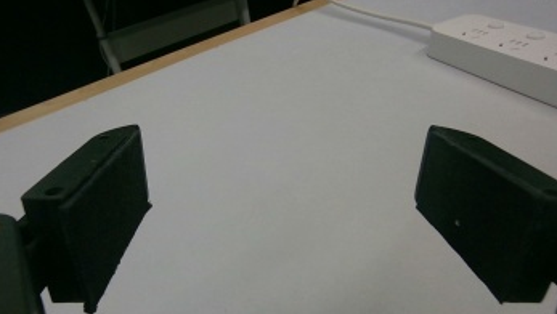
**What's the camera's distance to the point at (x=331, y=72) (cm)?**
The point at (x=331, y=72) sits about 42.0 centimetres away.

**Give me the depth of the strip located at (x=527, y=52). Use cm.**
33.3 centimetres.

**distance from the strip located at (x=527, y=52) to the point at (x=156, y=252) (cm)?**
That's roughly 36.6 centimetres.

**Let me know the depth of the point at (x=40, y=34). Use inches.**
Somewhere near 54.2 inches.

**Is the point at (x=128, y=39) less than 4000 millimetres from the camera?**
yes

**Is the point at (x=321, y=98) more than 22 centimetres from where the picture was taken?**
yes

